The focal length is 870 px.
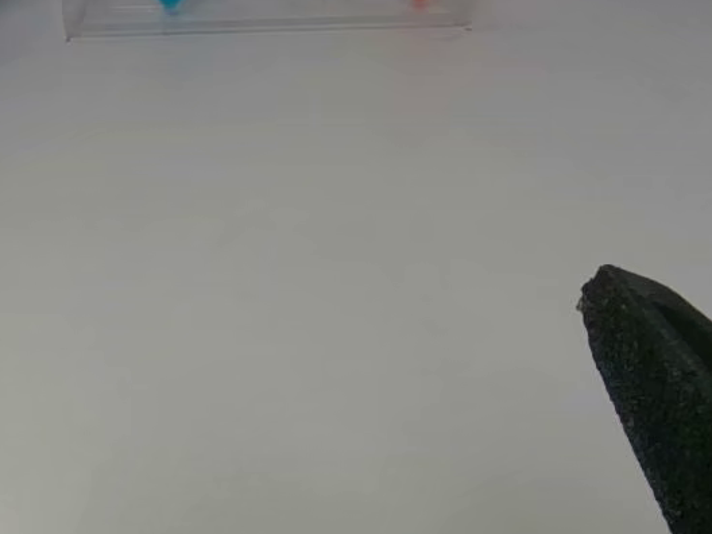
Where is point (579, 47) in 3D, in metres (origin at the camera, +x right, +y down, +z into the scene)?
(0.123, -0.124, 0.538)

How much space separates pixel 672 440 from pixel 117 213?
30.5 centimetres

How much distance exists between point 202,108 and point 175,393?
8.00 inches

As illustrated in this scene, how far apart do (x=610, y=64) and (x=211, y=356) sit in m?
0.319

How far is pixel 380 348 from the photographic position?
1.059 feet

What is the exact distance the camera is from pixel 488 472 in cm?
28.3

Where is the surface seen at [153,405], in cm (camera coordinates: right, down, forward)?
(-6.9, 4.7, 28.9)

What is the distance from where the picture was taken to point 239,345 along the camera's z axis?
1.038 ft

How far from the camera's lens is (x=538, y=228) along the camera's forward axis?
0.391 m

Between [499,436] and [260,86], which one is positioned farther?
[260,86]

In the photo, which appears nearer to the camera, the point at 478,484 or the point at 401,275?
the point at 478,484

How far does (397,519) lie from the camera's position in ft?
0.867

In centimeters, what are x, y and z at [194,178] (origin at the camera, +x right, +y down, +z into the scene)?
(-7.5, -4.1, 40.1)

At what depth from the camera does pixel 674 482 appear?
10.7 cm

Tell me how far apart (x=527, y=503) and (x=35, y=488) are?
0.152m

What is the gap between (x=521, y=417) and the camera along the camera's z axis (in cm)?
30.3

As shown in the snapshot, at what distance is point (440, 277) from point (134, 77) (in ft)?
0.733

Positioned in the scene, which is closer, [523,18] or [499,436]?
[499,436]

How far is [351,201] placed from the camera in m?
0.396

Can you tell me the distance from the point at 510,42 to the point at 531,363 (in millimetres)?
272

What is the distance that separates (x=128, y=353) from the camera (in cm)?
30.7

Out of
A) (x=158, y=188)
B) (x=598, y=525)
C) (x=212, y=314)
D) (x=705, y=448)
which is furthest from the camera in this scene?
(x=158, y=188)

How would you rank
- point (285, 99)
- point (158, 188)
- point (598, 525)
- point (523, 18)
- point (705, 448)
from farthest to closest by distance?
point (523, 18)
point (285, 99)
point (158, 188)
point (598, 525)
point (705, 448)
